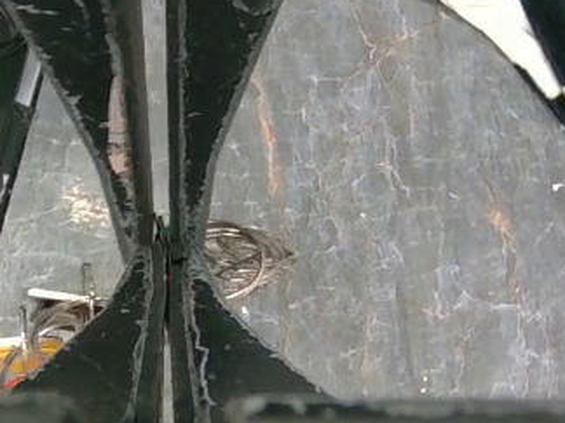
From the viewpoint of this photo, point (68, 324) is four hundred forty-five millimetres away.
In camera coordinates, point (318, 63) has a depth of five hundred thirty-four millimetres.
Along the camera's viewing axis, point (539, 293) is five hundred sixty-one millimetres out.
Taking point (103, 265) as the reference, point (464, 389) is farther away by sixty-nine millimetres.
